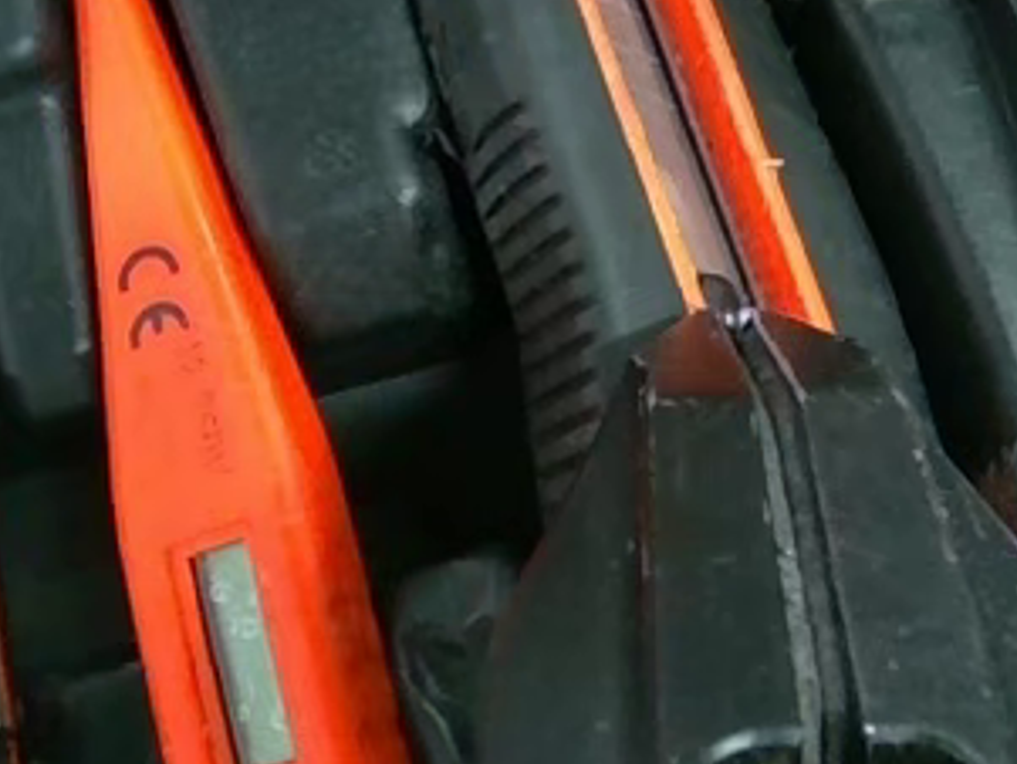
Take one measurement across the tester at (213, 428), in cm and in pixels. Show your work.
Real size ~ 1.6 cm
Endpoints: (112, 450), (314, 407)
Size in pixels = sqrt((314 - 112)**2 + (450 - 407)**2) = 207 px
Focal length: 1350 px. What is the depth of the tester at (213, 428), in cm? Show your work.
Depth = focal length * real size / size in pixels = 1350 * 1.6 / 207 = 10.4 cm
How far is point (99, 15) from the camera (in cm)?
11.5
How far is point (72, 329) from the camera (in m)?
0.110
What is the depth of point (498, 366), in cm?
11.8
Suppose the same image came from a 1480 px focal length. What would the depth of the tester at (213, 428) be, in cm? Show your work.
Depth = focal length * real size / size in pixels = 1480 * 1.6 / 207 = 11.4 cm
